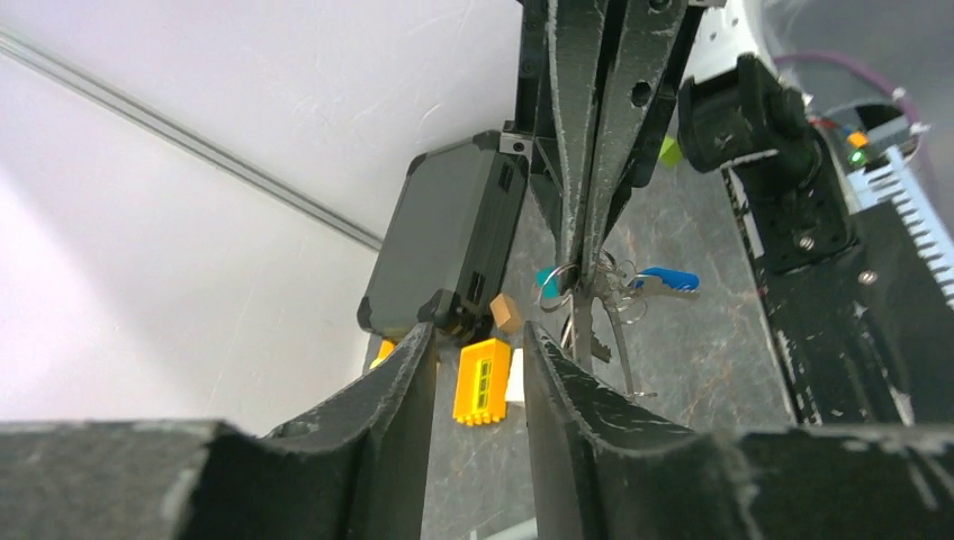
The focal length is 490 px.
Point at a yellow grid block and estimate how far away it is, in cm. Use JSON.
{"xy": [482, 376], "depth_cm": 64.8}
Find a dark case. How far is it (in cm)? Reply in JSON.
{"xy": [446, 250], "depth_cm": 69.7}
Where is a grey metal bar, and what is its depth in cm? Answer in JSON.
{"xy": [44, 62], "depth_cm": 74.9}
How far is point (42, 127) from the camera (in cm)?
72.4
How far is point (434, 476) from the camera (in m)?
0.652
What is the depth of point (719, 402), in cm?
42.3
